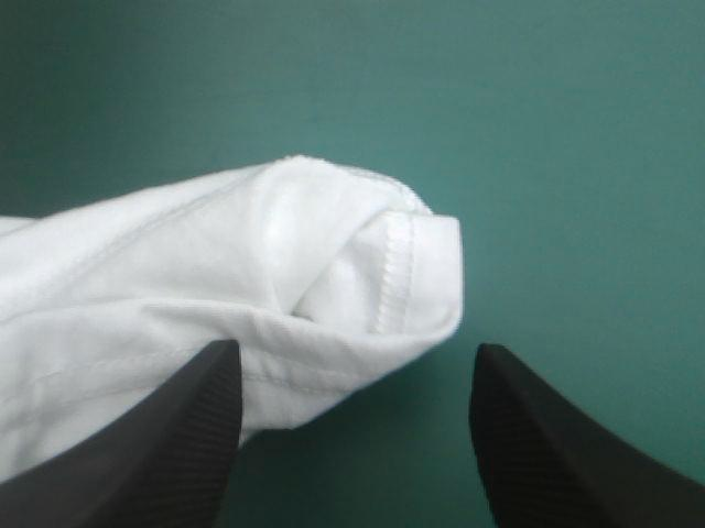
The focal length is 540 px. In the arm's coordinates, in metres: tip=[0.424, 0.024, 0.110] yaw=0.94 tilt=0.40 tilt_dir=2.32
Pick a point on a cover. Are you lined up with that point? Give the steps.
Cover: pixel (342, 264)
Where the gripper would land: (356, 377)
Gap right in the picture ≈ -0.004 m
Gap up in the picture ≈ 0.026 m
Picture right, in the arm's axes = (cos(yaw), sin(yaw)) = (cos(0.94), sin(0.94)) = (0.590, 0.808)
Picture up, in the arm's axes = (-sin(yaw), cos(yaw)) = (-0.808, 0.590)
Move = gap right × picture right + gap up × picture up = -0.004 × (0.590, 0.808) + 0.026 × (-0.808, 0.590) = (-0.023, 0.012) m
New position = tip + move = (0.424, 0.024) + (-0.023, 0.012) = (0.401, 0.036) m
Distance to move = √((-0.023)² + 0.012²) = 0.026 m
Lined up (within 0.02 m)? 0.026 ≥ 0.02, so no
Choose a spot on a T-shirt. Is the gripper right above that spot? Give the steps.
T-shirt: pixel (220, 264)
Where the gripper would land: (356, 377)
Gap right in the picture ≈ -0.032 m
Gap up in the picture ≈ 0.026 m
Picture right, in the arm's axes = (cos(yaw), sin(yaw)) = (cos(0.94), sin(0.94)) = (0.590, 0.808)
Picture up, in the arm's axes = (-sin(yaw), cos(yaw)) = (-0.808, 0.590)
Move = gap right × picture right + gap up × picture up = -0.032 × (0.590, 0.808) + 0.026 × (-0.808, 0.590) = (-0.040, -0.011) m
New position = tip + move = (0.424, 0.024) + (-0.040, -0.011) = (0.384, 0.013) m
Distance to move = √((-0.040)² + (-0.011)²) = 0.041 m
Lined up (within 0.02 m)? 0.041 ≥ 0.02, so no
